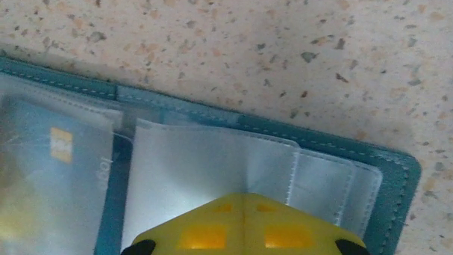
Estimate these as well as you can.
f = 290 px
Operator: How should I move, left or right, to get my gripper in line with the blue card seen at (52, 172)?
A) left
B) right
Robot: A
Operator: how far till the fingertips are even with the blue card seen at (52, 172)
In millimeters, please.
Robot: 8 millimeters.
